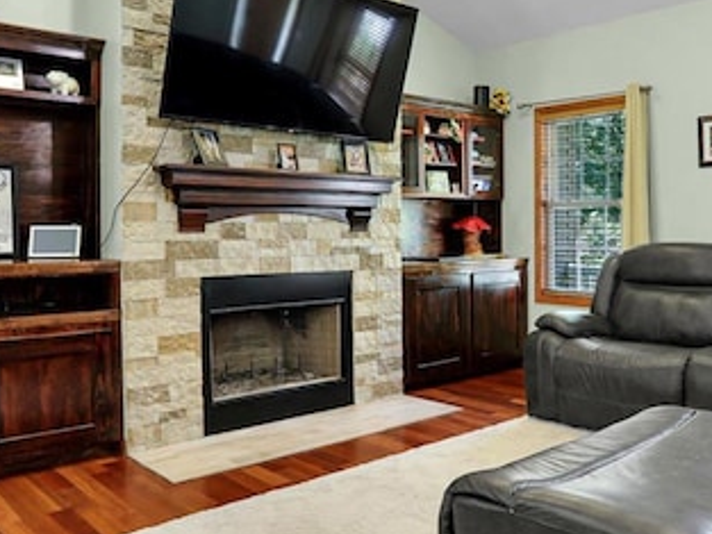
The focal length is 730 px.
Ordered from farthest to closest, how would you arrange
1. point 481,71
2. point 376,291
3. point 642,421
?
point 481,71, point 376,291, point 642,421

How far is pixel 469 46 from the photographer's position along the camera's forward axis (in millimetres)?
6056

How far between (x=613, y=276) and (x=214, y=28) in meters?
2.64

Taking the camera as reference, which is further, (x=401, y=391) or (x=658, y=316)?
(x=401, y=391)

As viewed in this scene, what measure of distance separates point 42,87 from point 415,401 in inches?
108

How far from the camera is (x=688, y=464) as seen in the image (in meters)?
1.82

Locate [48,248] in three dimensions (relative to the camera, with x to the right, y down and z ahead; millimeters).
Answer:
(-1506, -101, 3995)

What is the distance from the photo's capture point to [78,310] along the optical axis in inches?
157

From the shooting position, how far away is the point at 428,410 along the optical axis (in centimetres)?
449

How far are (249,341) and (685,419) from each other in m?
2.87

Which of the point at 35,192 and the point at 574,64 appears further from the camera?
the point at 574,64

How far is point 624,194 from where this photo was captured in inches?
195

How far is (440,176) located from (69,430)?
3.11 metres

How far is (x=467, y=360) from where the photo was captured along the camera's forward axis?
17.4 ft

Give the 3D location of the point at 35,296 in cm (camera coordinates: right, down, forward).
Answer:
(-161, 14, 410)

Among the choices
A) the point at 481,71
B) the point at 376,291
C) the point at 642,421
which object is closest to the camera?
the point at 642,421

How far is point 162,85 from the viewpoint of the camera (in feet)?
12.7

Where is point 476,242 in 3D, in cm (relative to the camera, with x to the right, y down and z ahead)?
(96, -20, 568)

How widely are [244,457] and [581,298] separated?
288 cm

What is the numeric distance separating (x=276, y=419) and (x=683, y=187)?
3046mm

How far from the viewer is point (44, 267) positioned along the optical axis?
3659 mm

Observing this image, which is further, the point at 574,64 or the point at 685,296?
the point at 574,64

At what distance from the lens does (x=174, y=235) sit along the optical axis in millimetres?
4012
